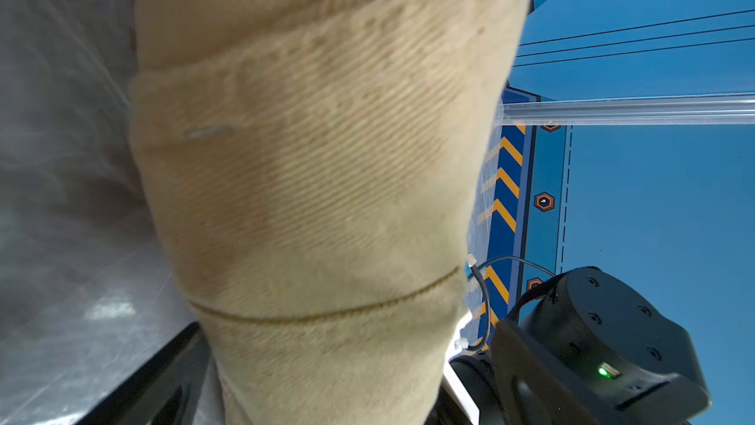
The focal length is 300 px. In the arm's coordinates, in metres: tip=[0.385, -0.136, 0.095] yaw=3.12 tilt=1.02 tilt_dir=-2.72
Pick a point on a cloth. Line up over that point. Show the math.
Cloth: pixel (328, 30)
Spot straight below the gripper: (214, 274)
Error right in the image ≈ -0.039 m (as if seen from straight overhead; perspective puts the point's pixel right of the landing spot)
Error up in the image ≈ 0.074 m
Image right, in the arm's axes = (cos(yaw), sin(yaw)) = (cos(3.12), sin(3.12)) = (-1.000, 0.022)
Image up, in the arm's axes = (-sin(yaw), cos(yaw)) = (-0.022, -1.000)
Move = error right × image right + error up × image up = -0.039 × (-1.000, 0.022) + 0.074 × (-0.022, -1.000) = (0.037, -0.075) m
Goal = tip + move = (0.385, -0.136) + (0.037, -0.075) = (0.422, -0.211) m
Length of the move = √(0.037² + (-0.075)²) = 0.084 m
Lined up before moving (within 0.02 m)? 0.084 ≥ 0.02, so no
